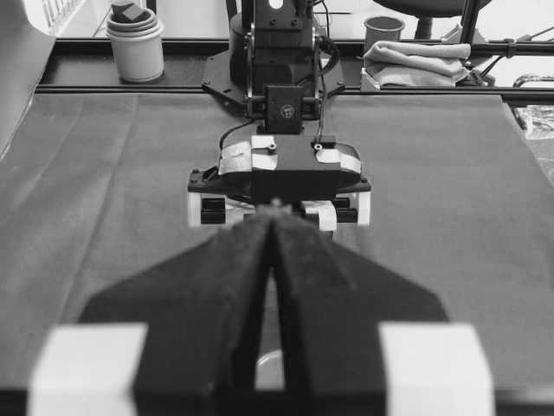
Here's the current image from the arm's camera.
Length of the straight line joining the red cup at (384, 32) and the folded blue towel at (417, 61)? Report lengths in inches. Around 3.7 inches
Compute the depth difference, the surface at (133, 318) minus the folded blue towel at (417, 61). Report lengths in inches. Around -30.0 inches
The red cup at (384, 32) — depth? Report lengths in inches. Around 34.9 inches
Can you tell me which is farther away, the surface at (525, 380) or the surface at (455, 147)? The surface at (455, 147)
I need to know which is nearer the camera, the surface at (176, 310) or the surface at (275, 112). The surface at (176, 310)
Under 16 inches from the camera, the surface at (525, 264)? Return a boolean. False
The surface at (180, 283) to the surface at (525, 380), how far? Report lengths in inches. Around 17.2 inches
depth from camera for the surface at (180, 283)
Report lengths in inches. Around 2.8 inches
